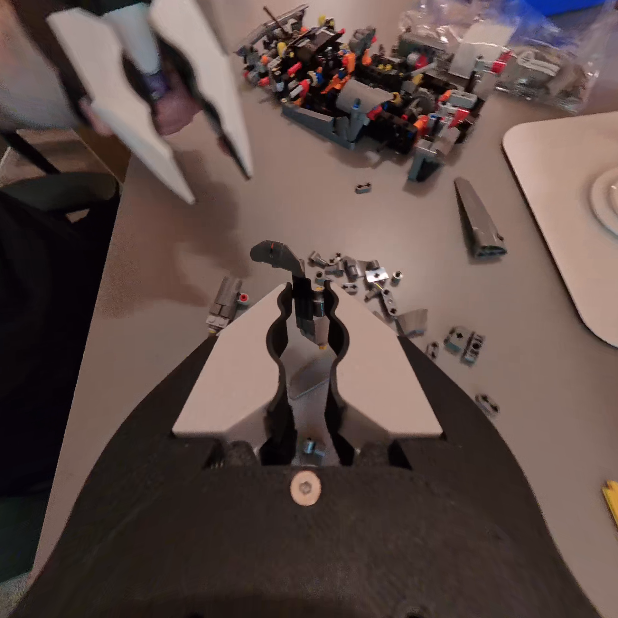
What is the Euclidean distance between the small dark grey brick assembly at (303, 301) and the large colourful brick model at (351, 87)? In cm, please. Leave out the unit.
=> 21.6
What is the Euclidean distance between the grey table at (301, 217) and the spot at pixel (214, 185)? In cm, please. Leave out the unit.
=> 10.2
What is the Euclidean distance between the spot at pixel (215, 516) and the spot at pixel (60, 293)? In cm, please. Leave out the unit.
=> 33.2
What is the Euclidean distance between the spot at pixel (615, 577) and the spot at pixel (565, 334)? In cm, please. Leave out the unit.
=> 13.7
